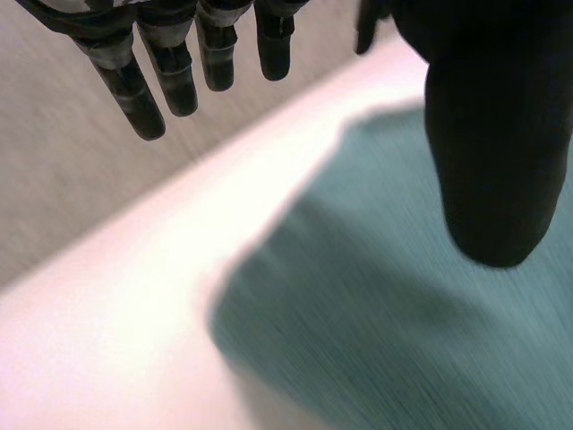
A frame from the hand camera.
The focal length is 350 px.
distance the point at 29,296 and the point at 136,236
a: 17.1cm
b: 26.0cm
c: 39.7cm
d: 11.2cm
a
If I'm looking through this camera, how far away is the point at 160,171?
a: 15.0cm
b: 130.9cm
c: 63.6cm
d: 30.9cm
c
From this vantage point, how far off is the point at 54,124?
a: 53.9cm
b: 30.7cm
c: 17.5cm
a
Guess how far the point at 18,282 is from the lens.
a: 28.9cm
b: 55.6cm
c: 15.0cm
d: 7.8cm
b
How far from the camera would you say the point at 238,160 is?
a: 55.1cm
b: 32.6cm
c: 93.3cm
a
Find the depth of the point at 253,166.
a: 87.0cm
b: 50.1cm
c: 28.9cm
b
